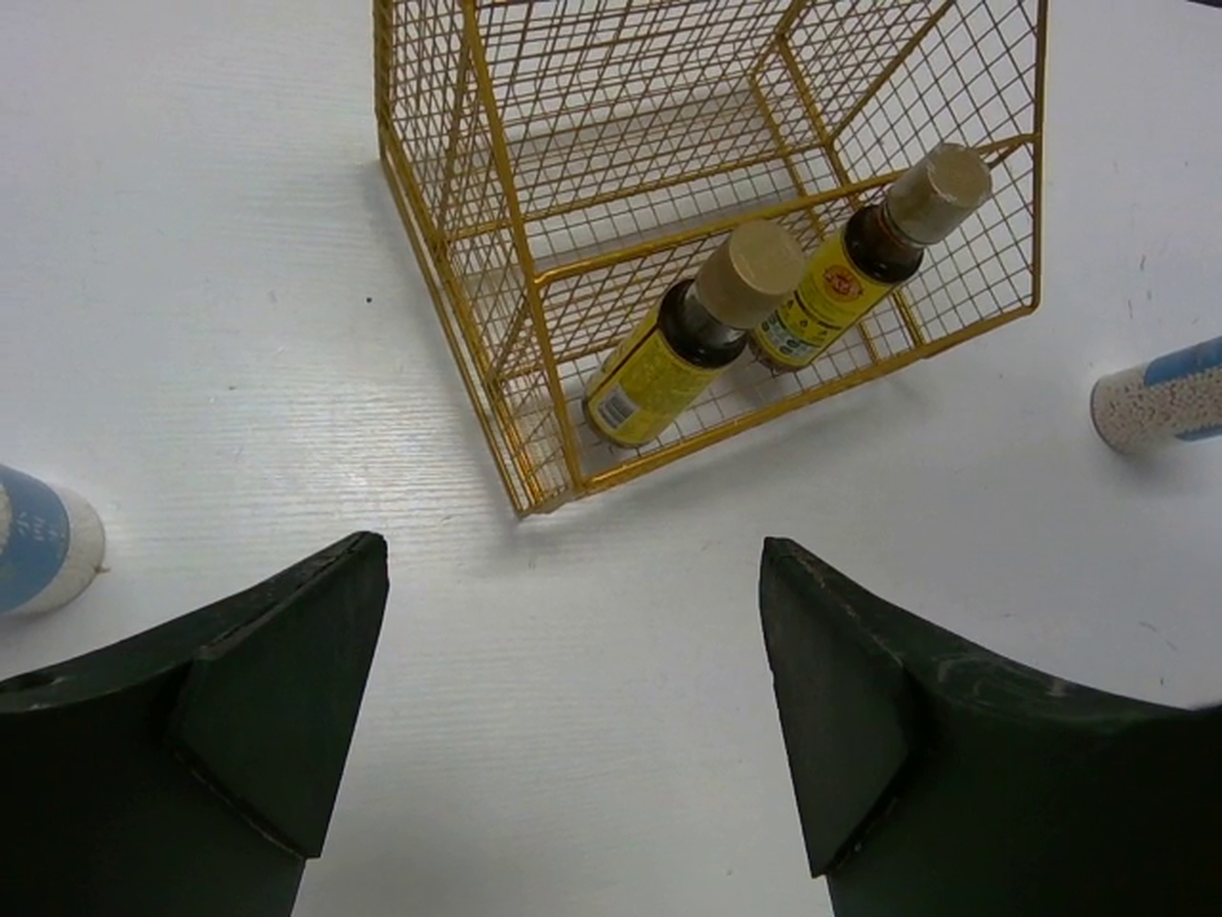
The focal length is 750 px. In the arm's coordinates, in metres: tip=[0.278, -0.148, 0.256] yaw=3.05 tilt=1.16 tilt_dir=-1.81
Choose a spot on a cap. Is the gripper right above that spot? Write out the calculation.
Cap: pixel (753, 272)
Where the gripper would land: (438, 613)
Offset right in the image: about 0.072 m
Offset up in the image: about 0.098 m
Image right, in the arm's axes = (cos(yaw), sin(yaw)) = (cos(3.05), sin(3.05)) = (-0.996, 0.091)
Image up, in the arm's axes = (-sin(yaw), cos(yaw)) = (-0.091, -0.996)
Move = offset right * image right + offset up * image up = 0.072 * (-0.996, 0.091) + 0.098 * (-0.091, -0.996) = (-0.081, -0.091) m
Target = tip + move = (0.278, -0.148) + (-0.081, -0.091) = (0.197, -0.239) m
Length of the move = sqrt((-0.081)^2 + (-0.091)^2) = 0.122 m
Lined up (within 0.02 m)? 0.122 >= 0.02, so no
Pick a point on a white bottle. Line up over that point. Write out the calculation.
White bottle: pixel (52, 535)
Where the gripper would land: (438, 613)
Offset right in the image: about -0.157 m
Offset up in the image: about 0.025 m
Image right, in the arm's axes = (cos(yaw), sin(yaw)) = (cos(3.05), sin(3.05)) = (-0.996, 0.091)
Image up, in the arm's axes = (-sin(yaw), cos(yaw)) = (-0.091, -0.996)
Move = offset right * image right + offset up * image up = -0.157 * (-0.996, 0.091) + 0.025 * (-0.091, -0.996) = (0.154, -0.039) m
Target = tip + move = (0.278, -0.148) + (0.154, -0.039) = (0.432, -0.187) m
Length of the move = sqrt(0.154^2 + (-0.039)^2) = 0.159 m
Lined up to begin with (within 0.02 m)? 0.159 >= 0.02, so no
